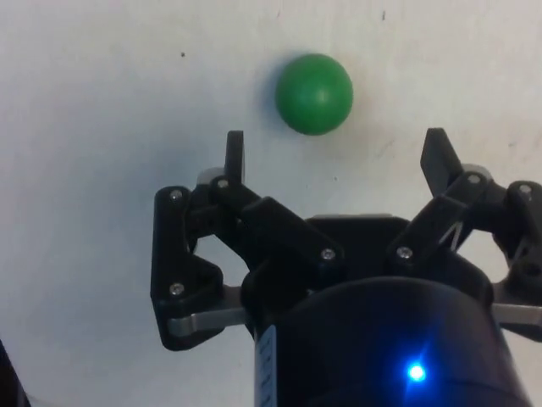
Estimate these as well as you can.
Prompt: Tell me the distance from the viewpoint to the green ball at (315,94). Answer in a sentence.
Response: In camera coordinates, the green ball at (315,94) has a depth of 27.0 cm.

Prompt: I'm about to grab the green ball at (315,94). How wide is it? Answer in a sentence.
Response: To fit around the green ball at (315,94), the fingers should spread 4.2 cm.

